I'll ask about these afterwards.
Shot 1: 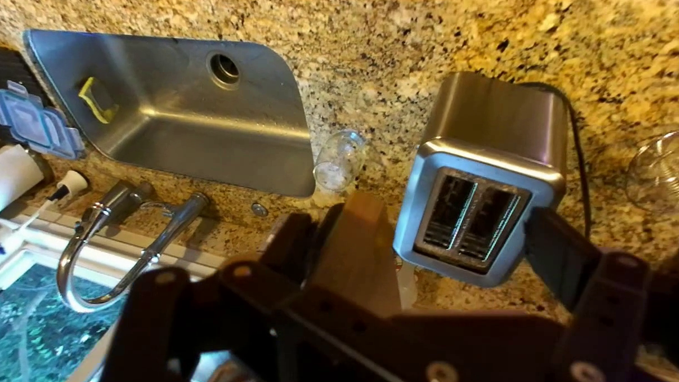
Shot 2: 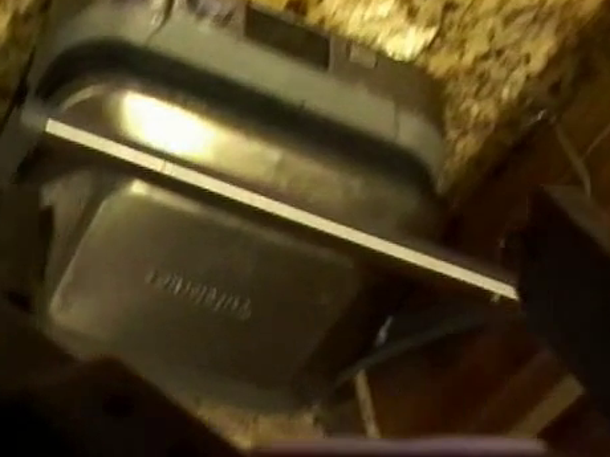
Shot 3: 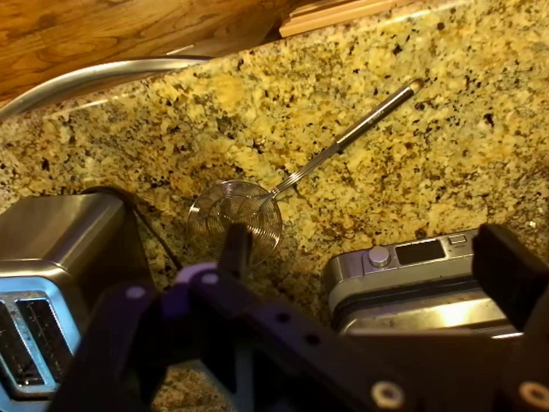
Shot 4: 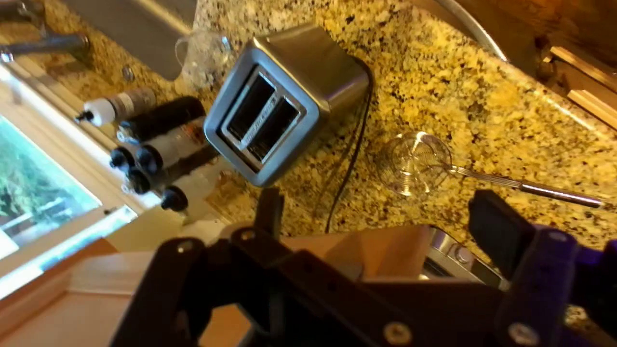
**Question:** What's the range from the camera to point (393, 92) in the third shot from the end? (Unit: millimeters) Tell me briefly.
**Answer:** 694 mm or so.

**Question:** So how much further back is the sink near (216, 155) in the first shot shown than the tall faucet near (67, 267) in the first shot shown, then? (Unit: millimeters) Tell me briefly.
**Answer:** 370 mm more distance.

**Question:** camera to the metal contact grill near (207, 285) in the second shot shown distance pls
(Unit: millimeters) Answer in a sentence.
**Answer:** Its depth is about 647 mm.

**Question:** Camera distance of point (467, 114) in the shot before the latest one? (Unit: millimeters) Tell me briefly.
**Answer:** Maybe 565 mm.

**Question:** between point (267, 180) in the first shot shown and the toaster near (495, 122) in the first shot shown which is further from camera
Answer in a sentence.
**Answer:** Point (267, 180) in the first shot shown is farther.

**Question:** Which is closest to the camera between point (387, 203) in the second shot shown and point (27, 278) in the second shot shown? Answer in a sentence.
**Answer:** Point (27, 278) in the second shot shown is nearer the lens.

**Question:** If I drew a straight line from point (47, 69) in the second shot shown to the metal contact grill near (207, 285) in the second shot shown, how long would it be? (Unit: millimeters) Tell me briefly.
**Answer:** Roughly 177 mm.

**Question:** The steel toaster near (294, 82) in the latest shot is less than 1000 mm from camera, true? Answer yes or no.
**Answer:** Yes

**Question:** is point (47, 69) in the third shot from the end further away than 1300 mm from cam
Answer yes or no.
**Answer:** No

